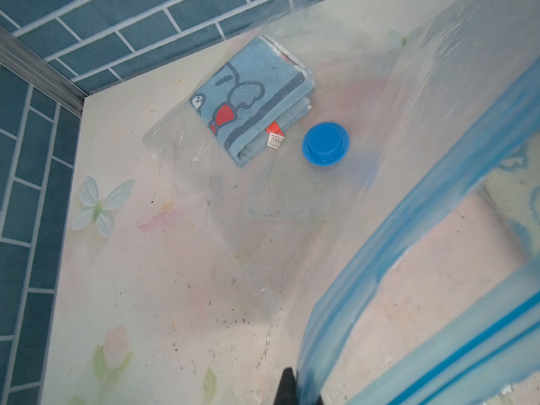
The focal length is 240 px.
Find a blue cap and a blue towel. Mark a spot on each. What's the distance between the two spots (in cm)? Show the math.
Blue cap: at (325, 141), depth ≈ 28.4 cm
Blue towel: at (257, 91), depth ≈ 34.2 cm
Gap in the image plane ≈ 12.3 cm
Depth gap = 34.2 − 28.4 = 5.8 cm
Distance = √(gap in the image plane² + depth gap²) = √(12.3² + 5.8²) = 13.6 cm
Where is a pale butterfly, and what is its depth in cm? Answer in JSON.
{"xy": [94, 211], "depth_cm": 36.6}
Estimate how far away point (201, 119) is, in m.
0.357
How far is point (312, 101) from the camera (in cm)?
31.4
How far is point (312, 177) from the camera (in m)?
0.289
